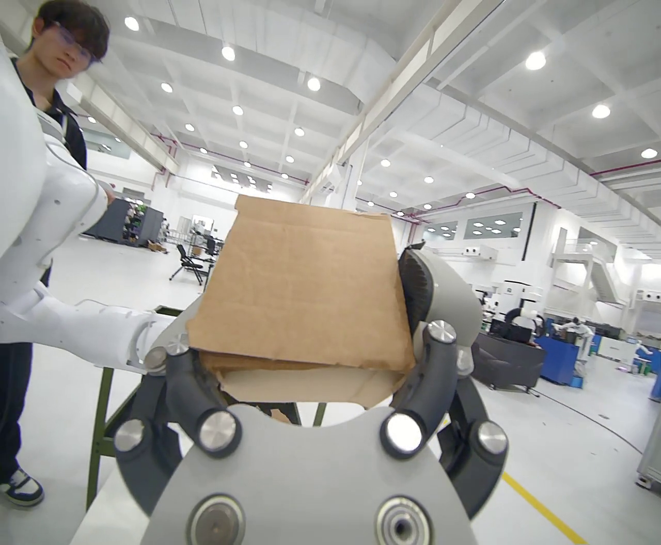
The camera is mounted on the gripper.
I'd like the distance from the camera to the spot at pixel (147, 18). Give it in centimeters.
412.6cm from the camera.
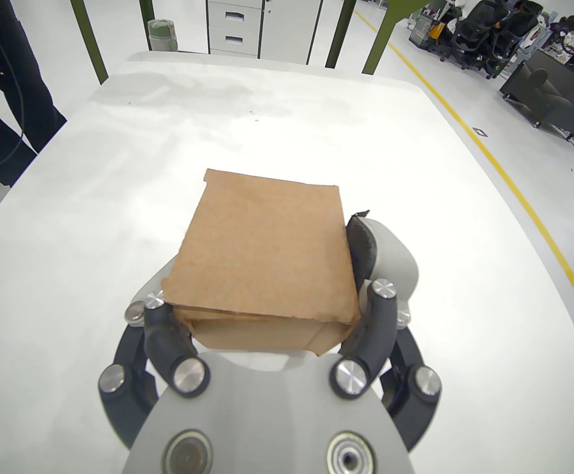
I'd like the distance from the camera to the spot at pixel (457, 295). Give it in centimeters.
18.6cm from the camera.
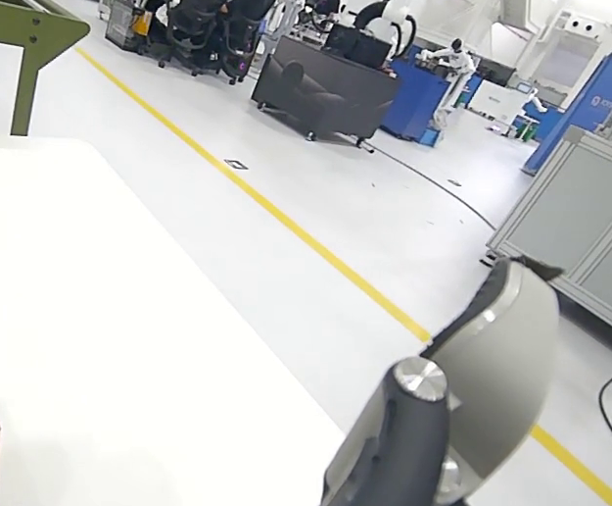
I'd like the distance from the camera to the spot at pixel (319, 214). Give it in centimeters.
266.8cm from the camera.
